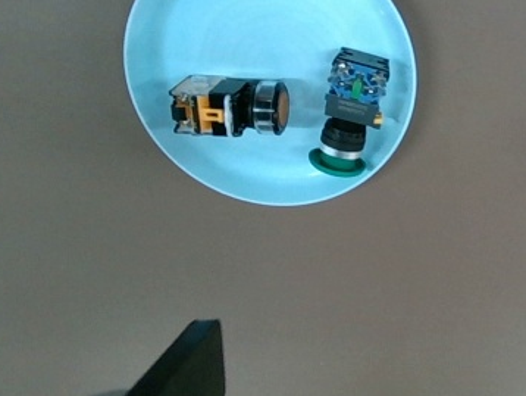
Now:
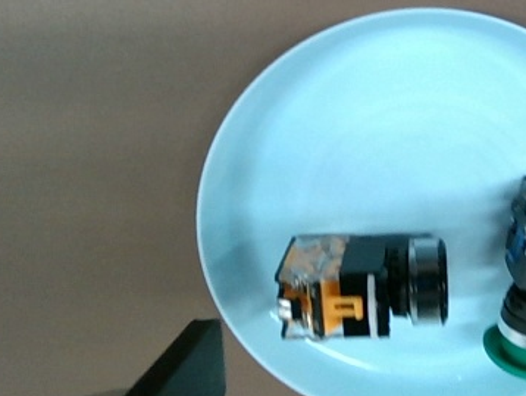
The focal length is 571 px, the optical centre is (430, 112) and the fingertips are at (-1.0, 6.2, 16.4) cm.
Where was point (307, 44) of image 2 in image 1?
out of view
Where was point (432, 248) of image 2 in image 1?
[272, 85]
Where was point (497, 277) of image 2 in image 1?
[321, 115]
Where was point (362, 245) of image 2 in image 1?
[231, 81]
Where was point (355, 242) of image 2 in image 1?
[228, 80]
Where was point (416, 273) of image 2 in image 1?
[258, 98]
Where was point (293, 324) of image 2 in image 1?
[182, 124]
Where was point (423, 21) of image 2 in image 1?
out of view
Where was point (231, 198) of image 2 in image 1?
[149, 44]
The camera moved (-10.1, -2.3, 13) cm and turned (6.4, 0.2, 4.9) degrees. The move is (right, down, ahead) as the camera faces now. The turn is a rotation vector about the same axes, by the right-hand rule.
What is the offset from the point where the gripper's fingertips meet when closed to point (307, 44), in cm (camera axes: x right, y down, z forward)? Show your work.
In image 1: out of view, so can't triangulate
Estimated depth ≈ 21.2 cm
Right of the camera = (x - centre x) · depth / focal length = (307 - 430) · 21.2 / 571 = -4.6 cm
Down from the camera = (y - centre y) · depth / focal length = (44 - 112) · 21.2 / 571 = -2.5 cm
From the fingertips = (right, down, depth) - fingertips = (-4.6, -2.5, 21.2) - (-1.0, 6.2, 16.4) = (-3.6, -8.7, 4.8) cm
Would the fingertips close on that exact spot? no
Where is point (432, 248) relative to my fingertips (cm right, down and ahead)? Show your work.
In image 1: (272, 85)
Lens distortion: small
Corrected for the turn = (272, 85) rotated by (-6.4, -0.2, -4.9) degrees = (270, 163)
Disparity in x = 270 - 432 = -162 px
Pixels from centre = 270 - 430 = -160 px
Depth = (focal length · move right - pixels from centre · move ahead) / disparity = (571 · (-10.1) - (-160) · 13) / (-162) = (-5767.1 - (-2080)) / (-162) = -3687.1 / (-162) = 22.8 cm
Right of the camera = (x - centre x) · depth / focal length = (432 - 430) · 22.8 / 571 = 0.1 cm
Down from the camera = (y - centre y) · depth / focal length = (248 - 112) · 22.8 / 571 = 5.4 cm
From the fingertips = (right, down, depth) - fingertips = (0.1, 5.4, 22.8) - (-1.0, 6.2, 16.4) = (1.1, -0.8, 6.4) cm
Would the fingertips close on that exact spot? no
